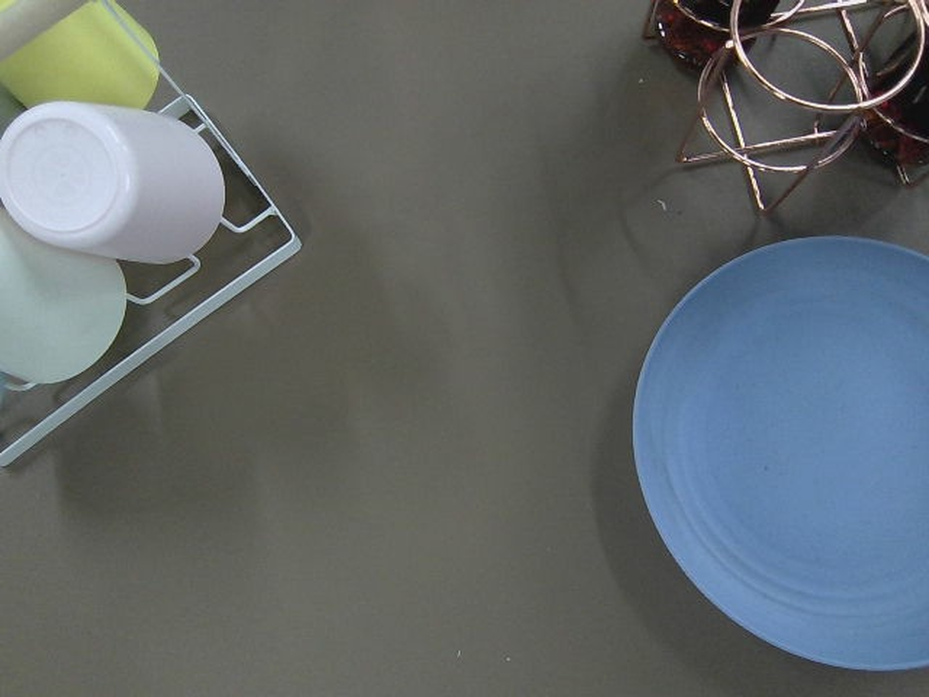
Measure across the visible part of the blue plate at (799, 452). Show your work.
True size: about 21.6 cm
Edges: (780, 243), (780, 648)
Size in the image = 648 - 243 = 405 px
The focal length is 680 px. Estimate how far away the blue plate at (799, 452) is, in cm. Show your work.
Depth = focal length * true size / size in the image = 680 * 21.6 / 405 = 36.3 cm
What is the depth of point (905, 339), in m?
0.389
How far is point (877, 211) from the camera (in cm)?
40.8
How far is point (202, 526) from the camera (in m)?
0.392
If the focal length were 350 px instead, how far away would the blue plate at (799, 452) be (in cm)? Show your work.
Depth = focal length * true size / size in the image = 350 * 21.6 / 405 = 18.7 cm
